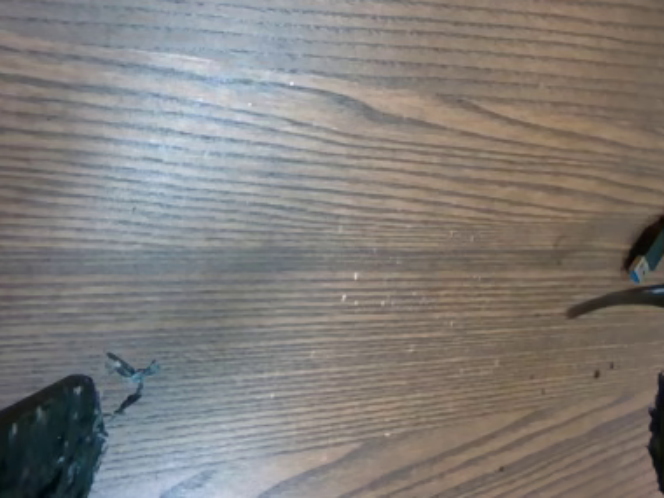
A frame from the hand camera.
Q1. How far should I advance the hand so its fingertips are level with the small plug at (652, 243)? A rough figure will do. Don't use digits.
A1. Two hundred twenty-eight millimetres.

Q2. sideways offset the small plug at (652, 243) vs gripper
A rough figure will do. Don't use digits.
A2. One hundred sixty-two millimetres right.

